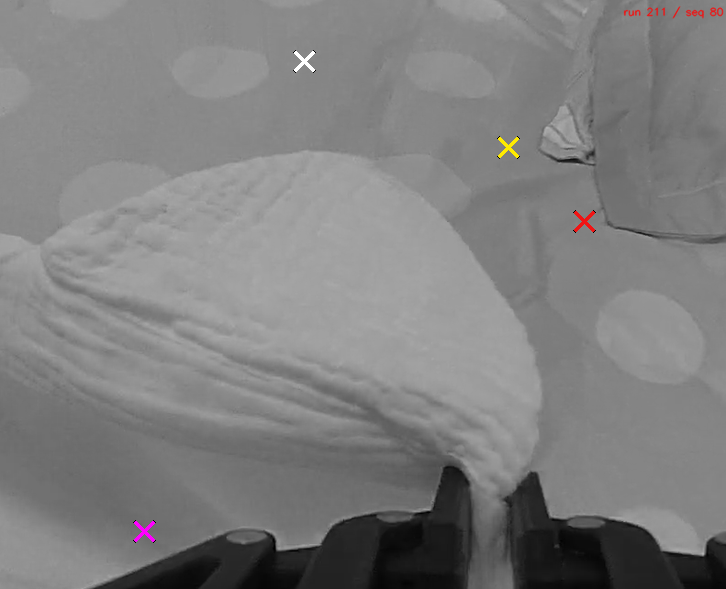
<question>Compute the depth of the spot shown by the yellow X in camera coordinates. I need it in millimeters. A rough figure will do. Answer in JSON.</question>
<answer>{"answer_mm": 506}</answer>
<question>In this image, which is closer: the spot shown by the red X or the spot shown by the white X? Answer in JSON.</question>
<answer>{"answer": "spot shown by the red X"}</answer>
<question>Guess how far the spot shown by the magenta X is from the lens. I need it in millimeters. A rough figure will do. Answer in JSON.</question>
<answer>{"answer_mm": 289}</answer>
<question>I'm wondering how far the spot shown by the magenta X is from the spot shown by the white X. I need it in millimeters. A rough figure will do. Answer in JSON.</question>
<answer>{"answer_mm": 383}</answer>
